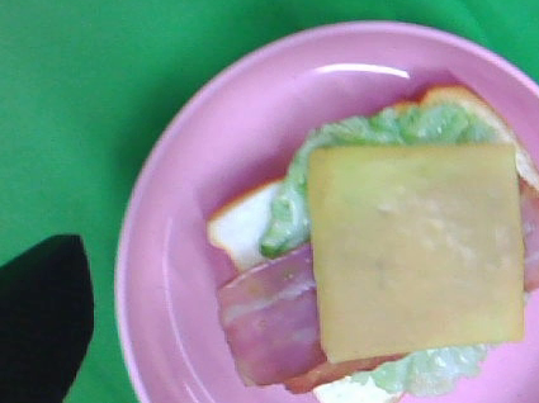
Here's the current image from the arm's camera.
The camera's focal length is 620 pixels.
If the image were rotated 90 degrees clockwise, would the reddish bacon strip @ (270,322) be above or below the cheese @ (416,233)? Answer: Above
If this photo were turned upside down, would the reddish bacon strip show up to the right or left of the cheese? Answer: Right
